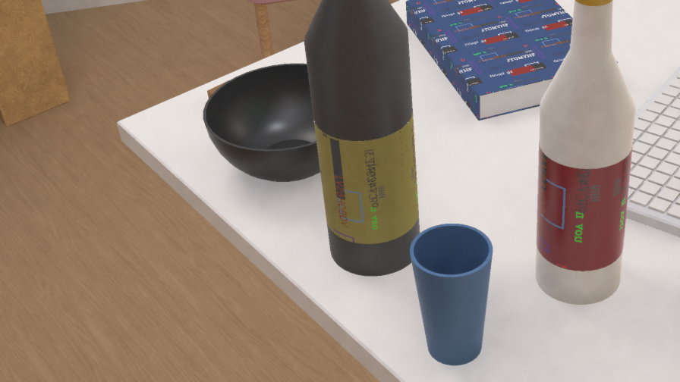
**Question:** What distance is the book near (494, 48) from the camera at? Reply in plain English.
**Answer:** Estimated at 125.6 cm.

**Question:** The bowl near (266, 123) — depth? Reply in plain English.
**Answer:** Looks like 120.3 cm.

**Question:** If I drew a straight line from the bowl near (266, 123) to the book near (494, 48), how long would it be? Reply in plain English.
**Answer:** The distance is about 28.4 cm.

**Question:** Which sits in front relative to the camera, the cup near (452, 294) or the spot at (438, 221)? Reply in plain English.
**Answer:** The cup near (452, 294) sits closer.

